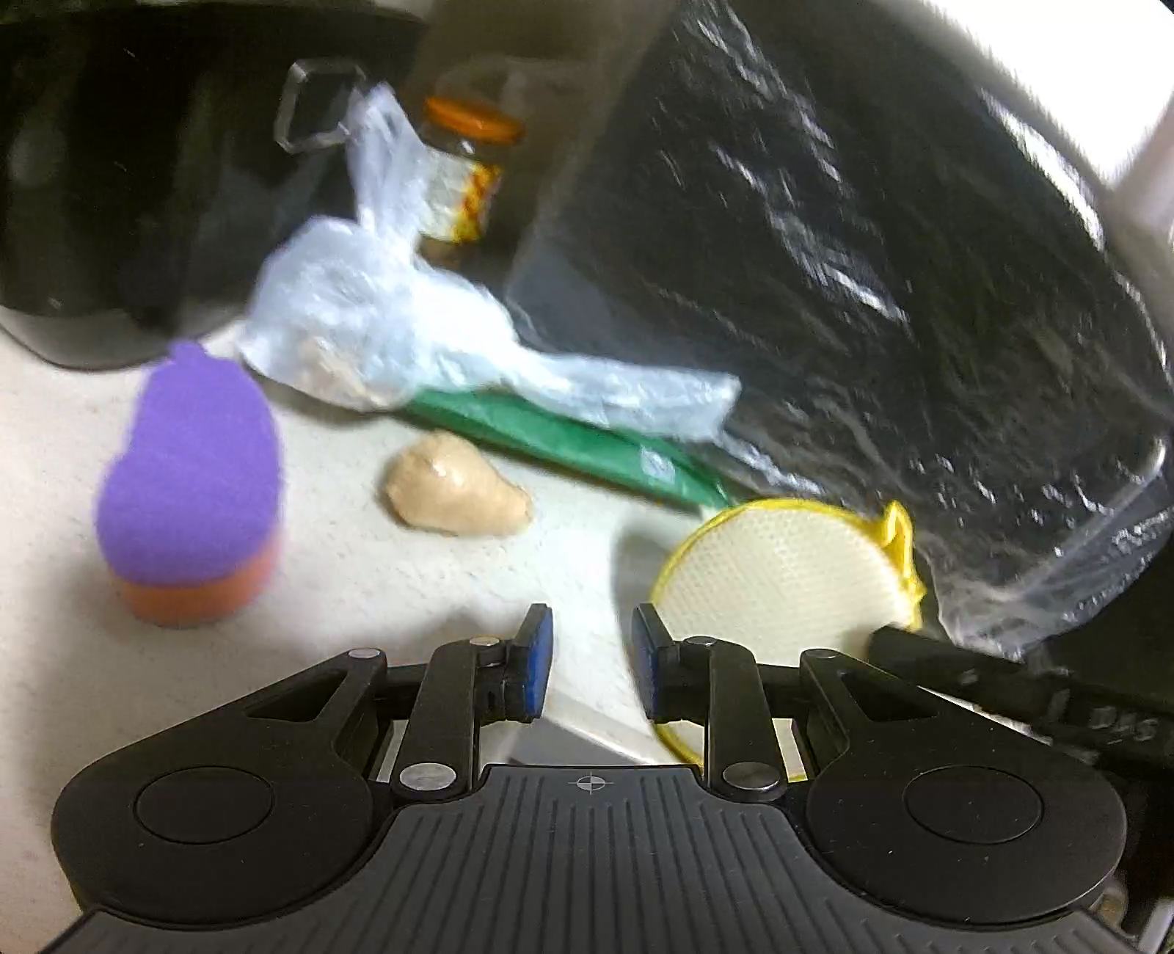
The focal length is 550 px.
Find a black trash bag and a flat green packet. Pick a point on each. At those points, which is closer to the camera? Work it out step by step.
Black trash bag: at (880, 257), depth ≈ 20.6 cm
Flat green packet: at (573, 439), depth ≈ 25.7 cm
Compare the depths: 20.6 < 25.7
Closer to the camera: black trash bag
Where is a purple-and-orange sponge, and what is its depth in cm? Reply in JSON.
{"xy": [191, 483], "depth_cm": 13.9}
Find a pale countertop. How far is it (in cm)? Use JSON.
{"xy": [330, 587], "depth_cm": 17.4}
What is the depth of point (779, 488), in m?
0.295
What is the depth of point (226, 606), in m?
0.141
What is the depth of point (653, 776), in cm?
6.0
